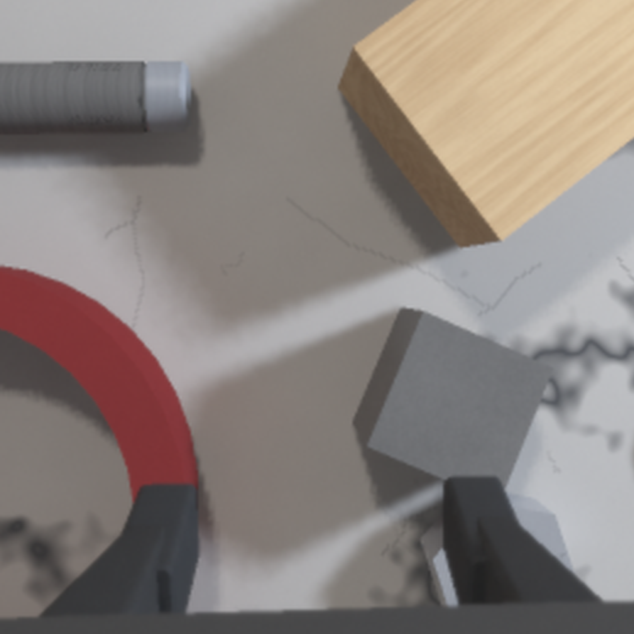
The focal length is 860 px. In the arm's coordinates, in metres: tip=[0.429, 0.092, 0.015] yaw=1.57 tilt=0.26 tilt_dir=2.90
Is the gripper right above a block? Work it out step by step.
Block: at (449, 400)
Where the gripper would land: (303, 445)
Offset right in the picture ≈ 0.025 m
Offset up in the picture ≈ 0.012 m
Picture right, in the arm's axes = (cos(yaw), sin(yaw)) = (cos(1.57), sin(1.57)) = (0.001, 1.000)
Picture up, in the arm's axes = (-sin(yaw), cos(yaw)) = (-1.000, 0.001)
Move = offset right · picture right + offset up · picture up = 0.025 · (0.001, 1.000) + 0.012 · (-1.000, 0.001) = (-0.012, 0.025) m
New position = tip + move = (0.429, 0.092) + (-0.012, 0.025) = (0.417, 0.117) m
Distance to move = √((-0.012)² + 0.025²) = 0.028 m
Lined up (within 0.02 m)? 0.028 ≥ 0.02, so no
